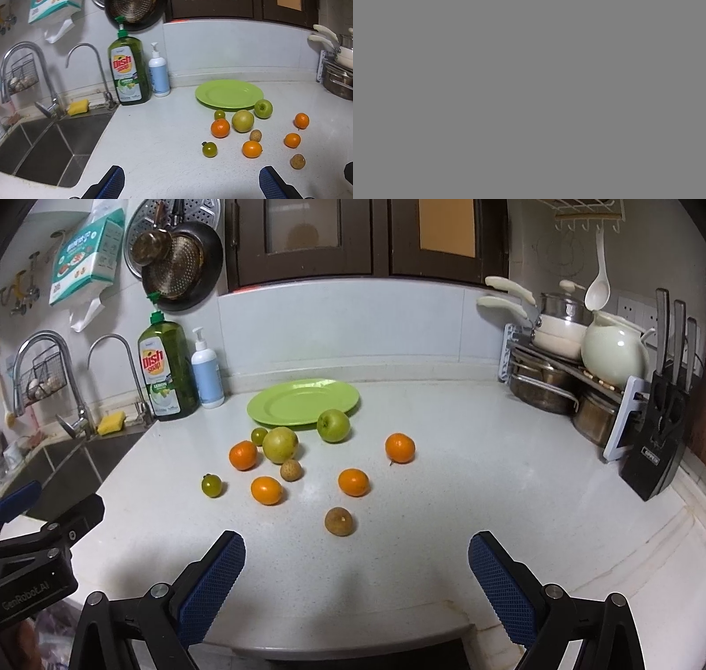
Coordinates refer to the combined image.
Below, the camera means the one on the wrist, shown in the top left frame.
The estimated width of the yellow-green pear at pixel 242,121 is 5.1 centimeters.
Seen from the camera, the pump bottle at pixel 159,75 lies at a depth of 50.9 centimeters.
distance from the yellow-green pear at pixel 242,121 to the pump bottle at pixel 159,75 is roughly 30.9 centimeters
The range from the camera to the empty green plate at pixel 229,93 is 52.9 centimeters.
